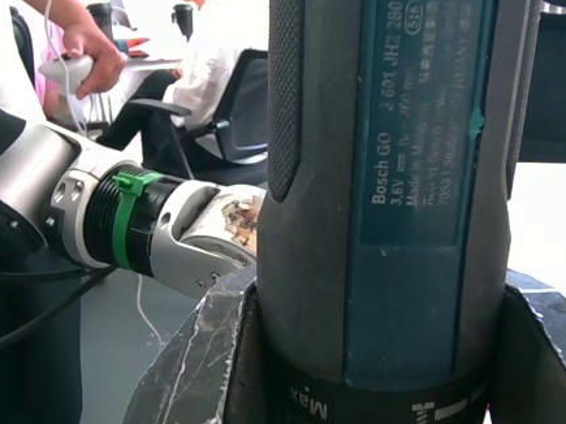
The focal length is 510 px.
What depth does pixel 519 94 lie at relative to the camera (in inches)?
2.36

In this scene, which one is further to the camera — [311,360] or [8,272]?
[8,272]

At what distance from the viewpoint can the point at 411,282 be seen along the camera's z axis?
6.3cm

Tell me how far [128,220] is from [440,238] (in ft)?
0.753

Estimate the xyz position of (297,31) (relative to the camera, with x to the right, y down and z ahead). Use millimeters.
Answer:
(2, -21, 61)

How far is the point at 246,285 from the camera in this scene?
0.080 m

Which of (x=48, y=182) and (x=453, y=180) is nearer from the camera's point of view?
(x=453, y=180)

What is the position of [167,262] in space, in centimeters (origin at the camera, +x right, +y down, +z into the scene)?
(-5.7, 2.5, 26.3)

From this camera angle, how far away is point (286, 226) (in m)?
0.067

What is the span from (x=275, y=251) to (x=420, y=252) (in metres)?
0.020

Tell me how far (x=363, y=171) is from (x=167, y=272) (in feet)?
0.722

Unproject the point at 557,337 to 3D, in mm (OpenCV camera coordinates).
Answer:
(35, 16, 61)

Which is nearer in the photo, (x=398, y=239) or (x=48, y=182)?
(x=398, y=239)

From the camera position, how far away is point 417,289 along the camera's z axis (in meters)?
0.063

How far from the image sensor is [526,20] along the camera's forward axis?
0.058 metres

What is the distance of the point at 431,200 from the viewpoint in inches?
2.36

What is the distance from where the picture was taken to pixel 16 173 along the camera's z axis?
278 mm

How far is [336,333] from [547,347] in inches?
1.05

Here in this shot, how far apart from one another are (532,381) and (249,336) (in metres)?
0.038

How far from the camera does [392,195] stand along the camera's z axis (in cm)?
6.0
